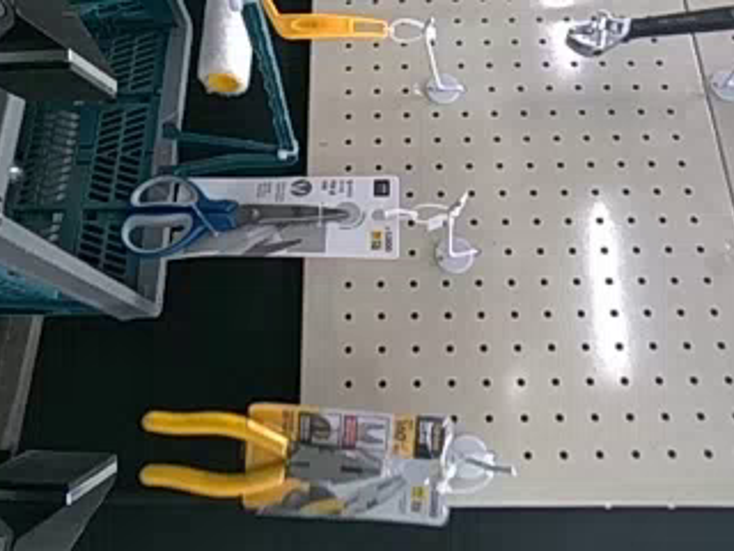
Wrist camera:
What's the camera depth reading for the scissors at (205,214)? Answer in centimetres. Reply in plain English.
Roughly 36.3 centimetres.
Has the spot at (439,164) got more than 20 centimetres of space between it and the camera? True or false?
true
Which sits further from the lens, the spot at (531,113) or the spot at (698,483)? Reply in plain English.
The spot at (531,113).
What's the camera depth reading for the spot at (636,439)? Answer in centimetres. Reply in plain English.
39.9 centimetres or so.
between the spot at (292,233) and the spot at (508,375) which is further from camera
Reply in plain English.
The spot at (508,375) sits farther back.
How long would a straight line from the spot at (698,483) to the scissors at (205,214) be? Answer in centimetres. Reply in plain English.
They're about 42.9 centimetres apart.
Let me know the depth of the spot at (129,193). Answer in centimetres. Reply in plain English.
Maybe 42.6 centimetres.
